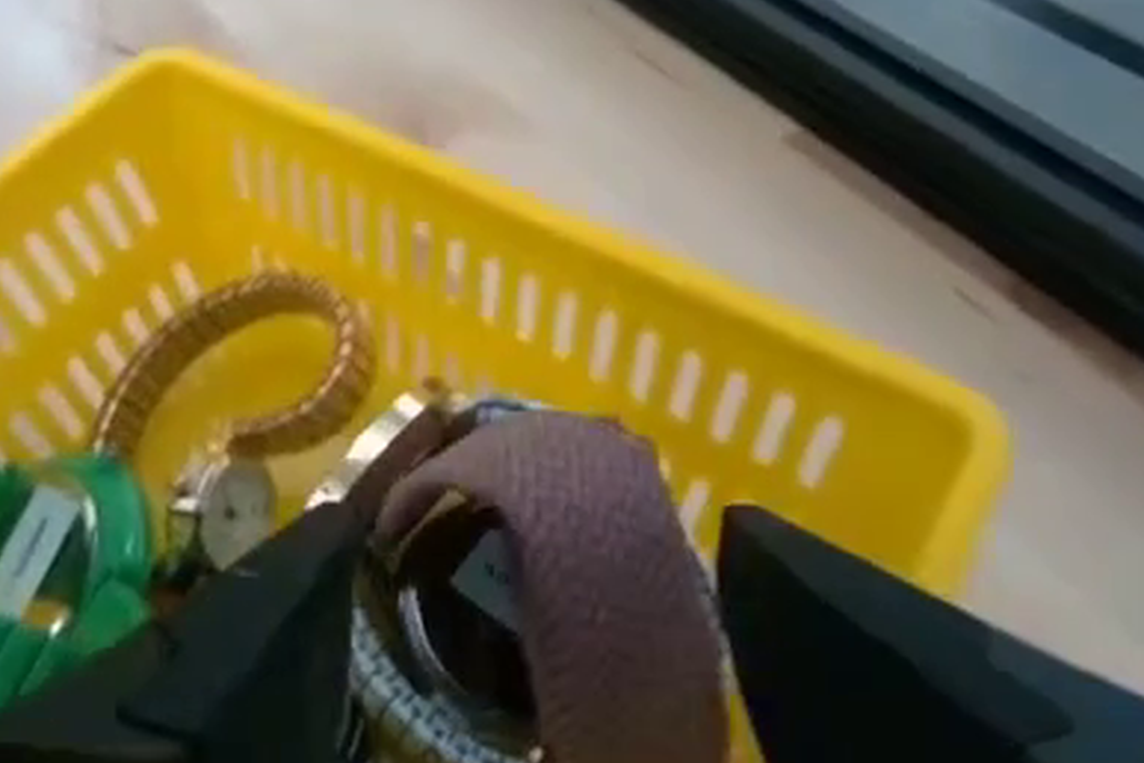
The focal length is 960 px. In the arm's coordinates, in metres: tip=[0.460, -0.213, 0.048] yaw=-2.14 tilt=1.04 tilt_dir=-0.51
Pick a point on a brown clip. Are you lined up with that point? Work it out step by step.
Brown clip: pixel (601, 619)
Spot straight below the gripper: (539, 545)
Offset right in the image ≈ 0.005 m
Offset up in the image ≈ -0.010 m
Image right, in the arm's axes = (cos(yaw), sin(yaw)) = (cos(-2.14), sin(-2.14)) = (-0.539, -0.842)
Image up, in the arm's axes = (-sin(yaw), cos(yaw)) = (0.842, -0.539)
Move = offset right × image right + offset up × image up = 0.005 × (-0.539, -0.842) + (-0.010) × (0.842, -0.539) = (-0.011, 0.001) m
Target = tip + move = (0.460, -0.213) + (-0.011, 0.001) = (0.449, -0.212) m
Length of the move = √((-0.011)² + 0.001²) = 0.011 m
Lined up (within 0.02 m)? 0.011 < 0.02, so yes
